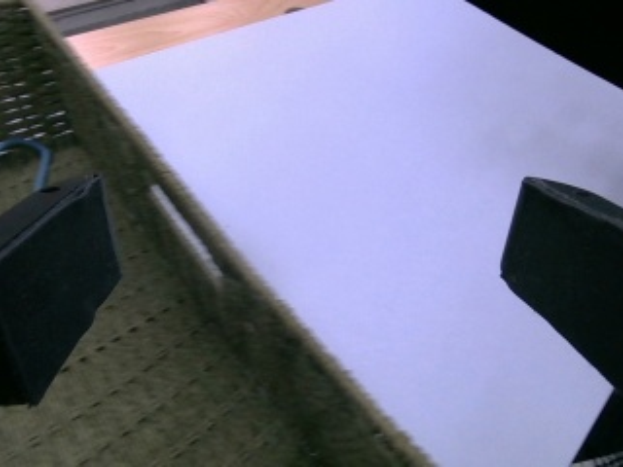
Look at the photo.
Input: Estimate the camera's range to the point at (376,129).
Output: 435 millimeters.
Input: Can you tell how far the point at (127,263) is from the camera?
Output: 284 millimeters.
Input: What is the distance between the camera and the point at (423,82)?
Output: 506 millimeters.
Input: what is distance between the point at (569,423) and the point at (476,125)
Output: 307 millimeters.
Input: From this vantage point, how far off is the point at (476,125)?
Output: 473 millimeters.
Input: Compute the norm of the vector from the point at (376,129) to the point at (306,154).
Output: 89 millimeters.
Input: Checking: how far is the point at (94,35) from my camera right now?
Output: 479 millimeters.
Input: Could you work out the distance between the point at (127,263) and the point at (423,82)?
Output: 394 millimeters.
